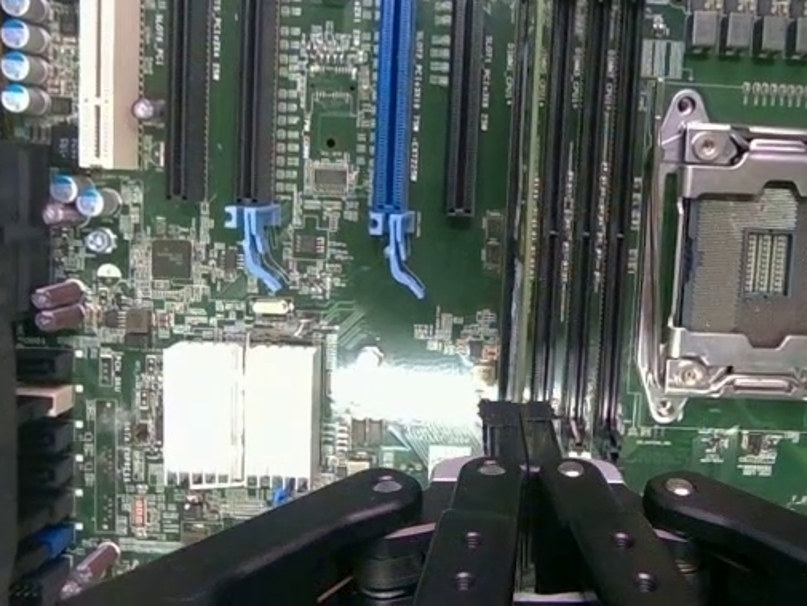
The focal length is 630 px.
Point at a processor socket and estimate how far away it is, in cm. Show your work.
Position in the image: (783, 310)
Endpoints: (767, 397), (774, 130)
Size in pixels = √((774 - 767)² + (397 - 130)²) = 267 px
True size ≈ 8.2 cm
Depth = focal length × true size / size in pixels = 630 × 8.2 / 267 = 19.3 cm
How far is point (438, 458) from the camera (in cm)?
19.8
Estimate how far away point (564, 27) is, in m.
0.188
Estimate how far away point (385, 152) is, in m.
0.181
